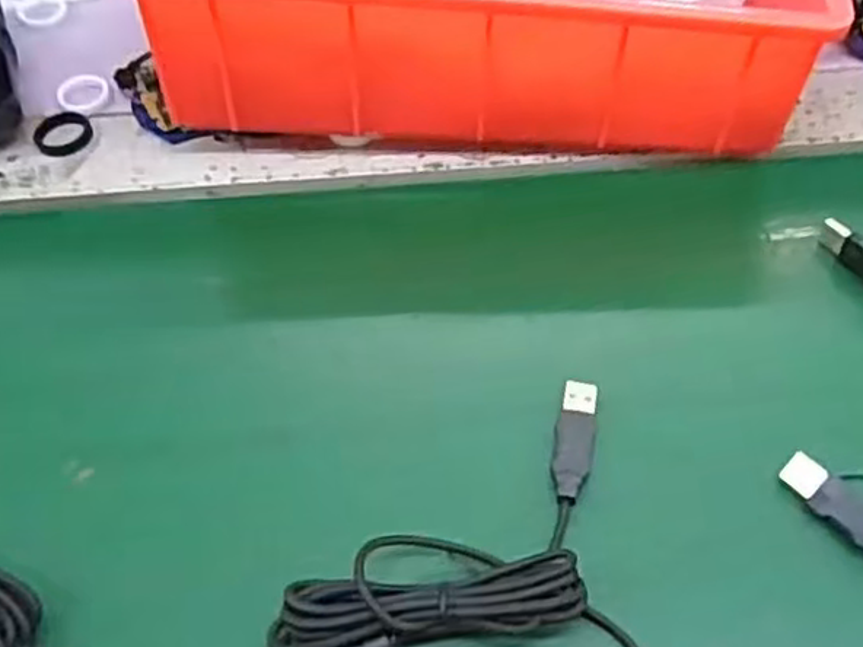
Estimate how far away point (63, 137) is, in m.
0.44
